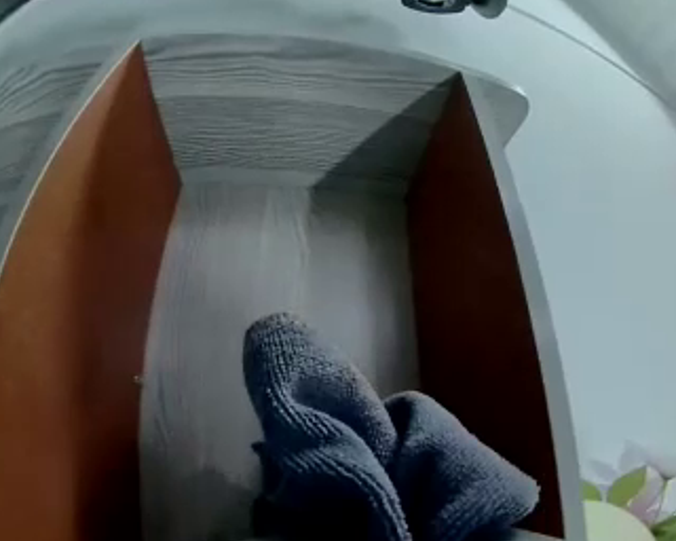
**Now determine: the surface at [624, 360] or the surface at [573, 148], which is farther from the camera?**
the surface at [573, 148]

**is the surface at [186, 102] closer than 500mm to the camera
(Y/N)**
Y

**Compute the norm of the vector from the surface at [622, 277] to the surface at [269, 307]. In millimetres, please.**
446mm

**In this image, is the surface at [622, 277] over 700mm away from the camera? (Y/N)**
N

